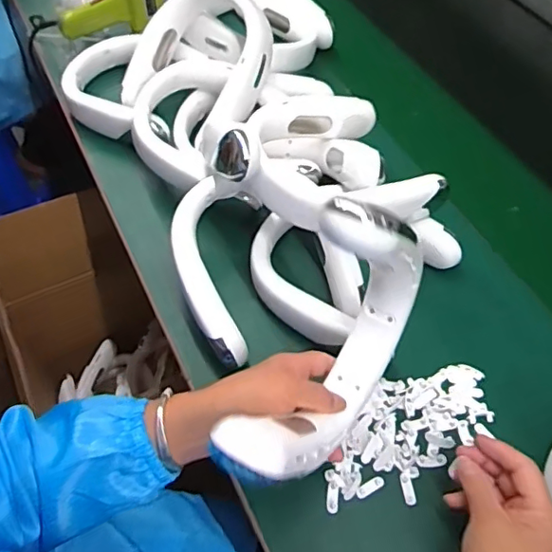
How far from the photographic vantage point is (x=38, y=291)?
1.075m

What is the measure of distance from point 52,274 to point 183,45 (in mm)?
502

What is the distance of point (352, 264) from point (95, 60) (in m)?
0.532

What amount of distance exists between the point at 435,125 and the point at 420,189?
293 millimetres

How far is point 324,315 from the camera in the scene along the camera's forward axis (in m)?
0.588

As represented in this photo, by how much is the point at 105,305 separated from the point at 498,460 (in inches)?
40.41

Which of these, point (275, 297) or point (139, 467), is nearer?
point (139, 467)

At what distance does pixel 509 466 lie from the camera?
0.453m

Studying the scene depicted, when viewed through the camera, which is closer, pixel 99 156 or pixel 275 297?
pixel 275 297

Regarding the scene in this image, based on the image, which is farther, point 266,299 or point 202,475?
point 202,475

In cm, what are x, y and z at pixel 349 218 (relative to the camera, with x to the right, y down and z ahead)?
(4.2, -3.3, 32.0)

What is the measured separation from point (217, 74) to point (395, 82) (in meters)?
0.316

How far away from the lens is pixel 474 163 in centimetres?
79.7

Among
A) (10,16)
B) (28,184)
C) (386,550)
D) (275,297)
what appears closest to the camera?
(386,550)

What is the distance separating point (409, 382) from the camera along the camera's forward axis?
0.580 meters

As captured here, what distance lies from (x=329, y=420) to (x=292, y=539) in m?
0.150

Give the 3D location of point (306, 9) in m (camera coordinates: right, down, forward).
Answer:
(0.051, -0.441, 0.921)

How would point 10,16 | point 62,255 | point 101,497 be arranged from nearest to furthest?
point 101,497, point 62,255, point 10,16

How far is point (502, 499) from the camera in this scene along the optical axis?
470 millimetres

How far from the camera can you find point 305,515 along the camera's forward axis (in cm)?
53.8

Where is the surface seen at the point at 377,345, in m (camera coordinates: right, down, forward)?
(0.090, 0.062, 0.493)

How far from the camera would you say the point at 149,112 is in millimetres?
718

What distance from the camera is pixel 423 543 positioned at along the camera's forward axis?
18.92 inches
